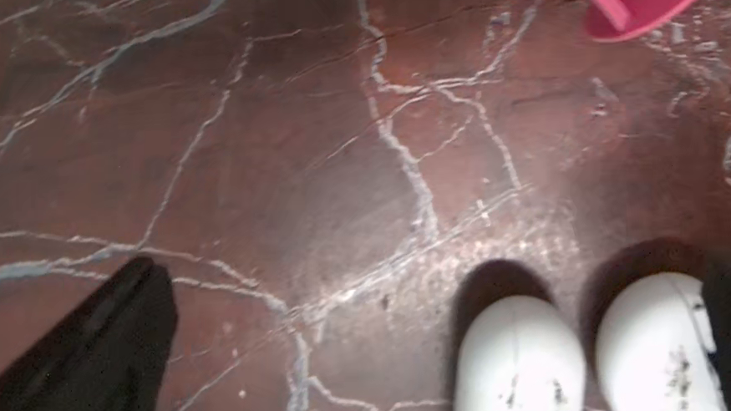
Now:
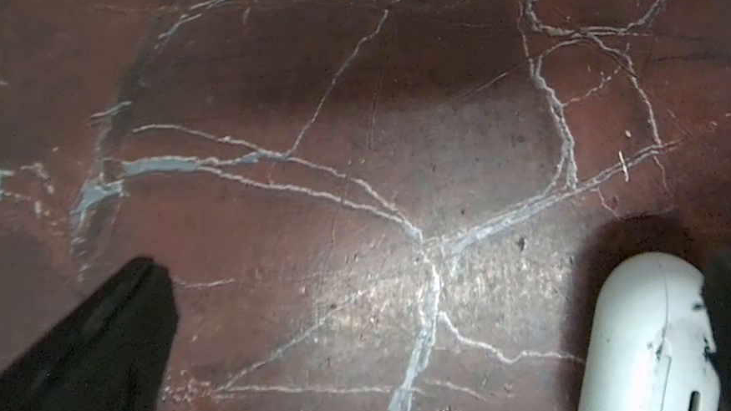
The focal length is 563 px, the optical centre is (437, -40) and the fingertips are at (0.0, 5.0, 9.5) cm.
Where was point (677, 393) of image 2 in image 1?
out of view
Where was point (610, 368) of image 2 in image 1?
out of view
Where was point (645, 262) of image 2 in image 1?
[501, 310]
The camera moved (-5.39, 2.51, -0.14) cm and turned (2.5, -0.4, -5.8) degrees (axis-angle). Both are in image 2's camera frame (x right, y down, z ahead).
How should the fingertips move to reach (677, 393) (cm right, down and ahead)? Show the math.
In image 1: out of view, so can't triangulate
Depth ≈ 16.2 cm
Right of the camera ≈ 6.9 cm
Down from the camera ≈ 11.7 cm
Offset = (right, down, depth) − fingertips = (6.9, 11.7, 16.2) − (0.0, 5.0, 9.5) = (6.9, 6.7, 6.7) cm
Is that point where the fingertips would close? no
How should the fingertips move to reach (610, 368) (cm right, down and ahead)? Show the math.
In image 1: out of view, so can't triangulate
Depth ≈ 16.5 cm
Right of the camera ≈ 5.1 cm
Down from the camera ≈ 11.2 cm
Offset = (right, down, depth) − fingertips = (5.1, 11.2, 16.5) − (0.0, 5.0, 9.5) = (5.1, 6.2, 7.0) cm
Is that point where the fingertips would close? no
